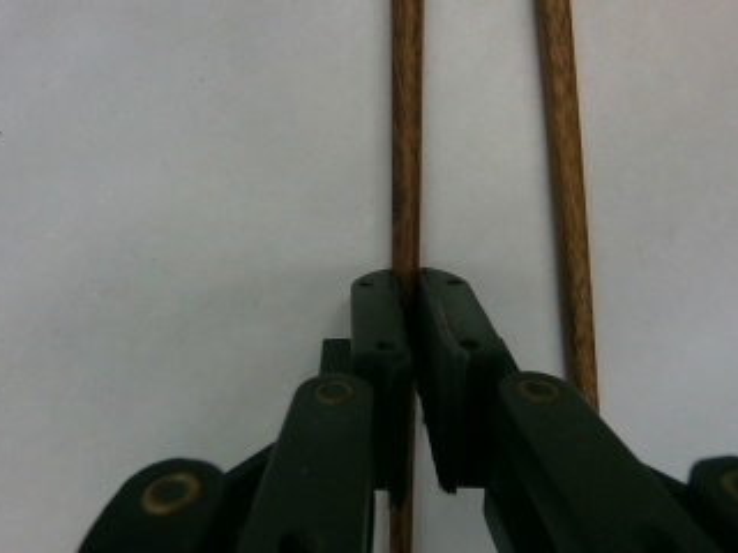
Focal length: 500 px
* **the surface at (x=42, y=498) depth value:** 108 mm.
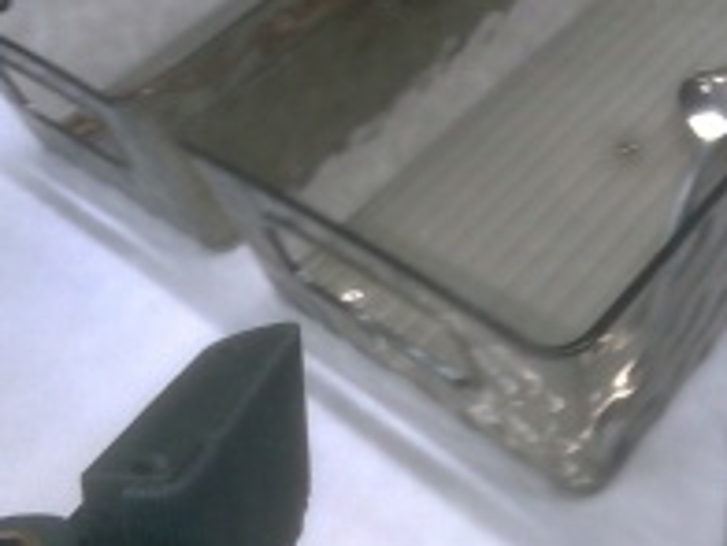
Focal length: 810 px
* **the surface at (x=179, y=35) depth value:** 456 mm.
